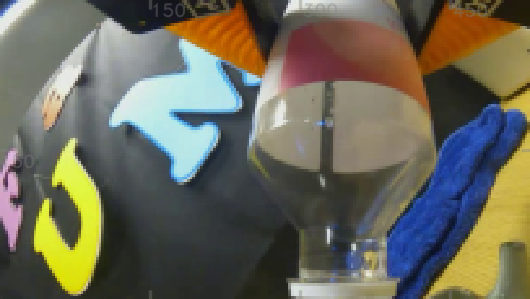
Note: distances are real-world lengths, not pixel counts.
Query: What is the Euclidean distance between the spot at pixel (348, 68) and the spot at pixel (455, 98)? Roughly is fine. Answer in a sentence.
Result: The estimated distance from the spot at pixel (455, 98) to the spot at pixel (348, 68) is 45 centimetres.
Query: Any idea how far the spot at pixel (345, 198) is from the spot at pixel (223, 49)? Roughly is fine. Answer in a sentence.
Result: Measured in 3D, the distance from the spot at pixel (345, 198) to the spot at pixel (223, 49) is 9 centimetres.
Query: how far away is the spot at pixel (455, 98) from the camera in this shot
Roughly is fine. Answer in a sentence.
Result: Seen from the camera, the spot at pixel (455, 98) lies at a depth of 40 centimetres.
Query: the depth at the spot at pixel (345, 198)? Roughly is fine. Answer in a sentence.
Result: The distance from the camera to the spot at pixel (345, 198) is 8 centimetres.
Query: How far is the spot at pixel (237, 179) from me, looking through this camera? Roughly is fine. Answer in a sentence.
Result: The spot at pixel (237, 179) is at a depth of 43 centimetres.
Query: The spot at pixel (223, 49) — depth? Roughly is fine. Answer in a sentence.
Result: The spot at pixel (223, 49) lies at roughly 12 centimetres from the camera.
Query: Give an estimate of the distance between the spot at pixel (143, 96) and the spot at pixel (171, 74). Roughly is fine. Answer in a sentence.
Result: The direct distance between the spot at pixel (143, 96) and the spot at pixel (171, 74) works out to 8 centimetres.
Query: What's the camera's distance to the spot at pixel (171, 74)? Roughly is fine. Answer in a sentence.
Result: Along the camera's viewing axis, the spot at pixel (171, 74) is 55 centimetres out.
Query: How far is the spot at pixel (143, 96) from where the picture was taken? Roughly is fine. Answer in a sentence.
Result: From where the picture was taken, the spot at pixel (143, 96) is about 55 centimetres away.
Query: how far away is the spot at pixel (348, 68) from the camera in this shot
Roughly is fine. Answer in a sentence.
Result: The camera sees the spot at pixel (348, 68) at a depth of 8 centimetres.
